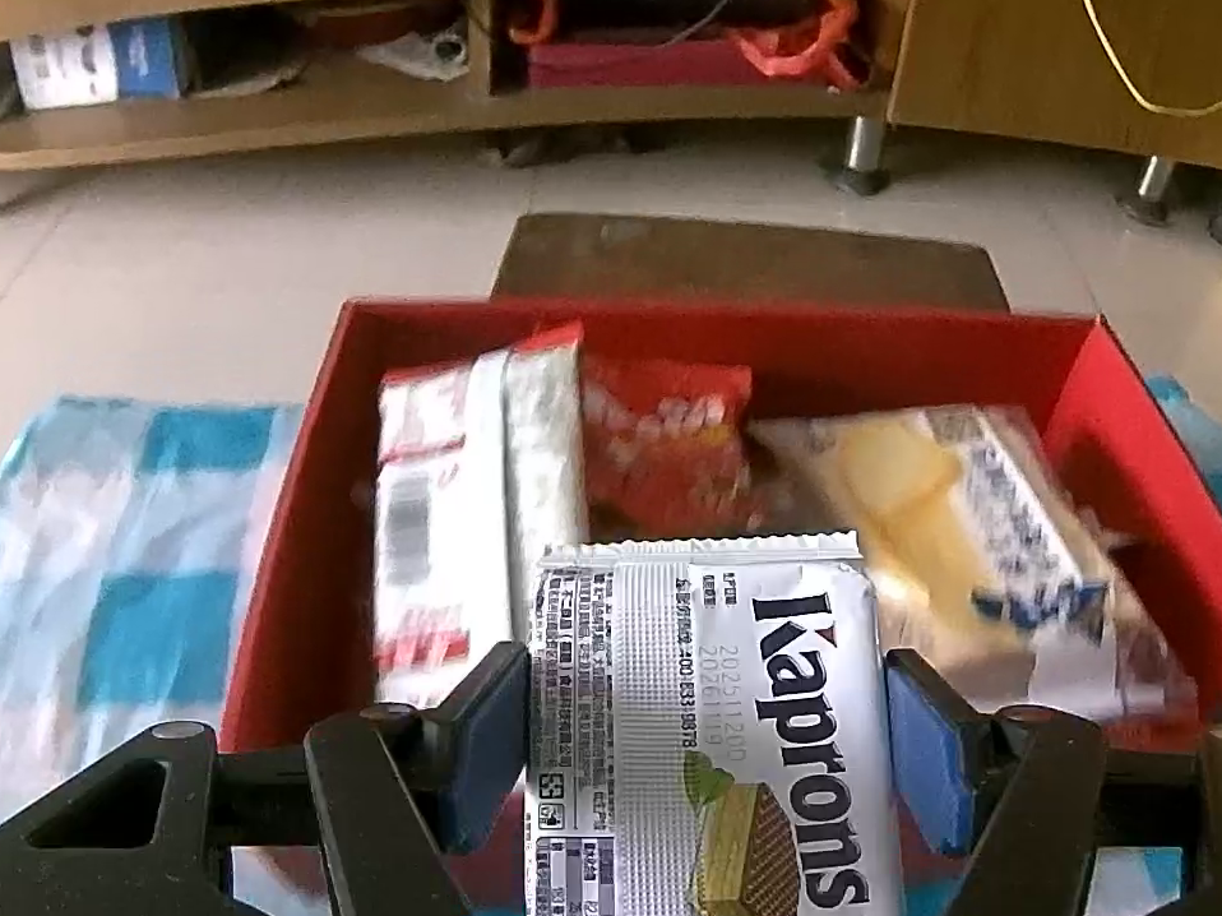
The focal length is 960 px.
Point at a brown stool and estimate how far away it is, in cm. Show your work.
Position in the image: (755, 259)
Edge pixels: (504, 254), (995, 272)
Apparent span = sqrt((995 - 504)^2 + (272 - 254)^2) = 491 px
Physical span ≈ 27.3 cm
Distance from the camera = focal length * physical span / apparent span = 960 * 27.3 / 491 = 53.4 cm
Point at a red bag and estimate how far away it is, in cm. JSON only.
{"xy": [666, 444], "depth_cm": 28.2}
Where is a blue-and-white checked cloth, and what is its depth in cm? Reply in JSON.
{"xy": [54, 559], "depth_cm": 29.2}
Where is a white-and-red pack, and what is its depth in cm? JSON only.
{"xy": [424, 508], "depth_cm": 24.0}
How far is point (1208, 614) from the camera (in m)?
0.274
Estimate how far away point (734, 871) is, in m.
0.123
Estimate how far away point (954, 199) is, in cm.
105.9
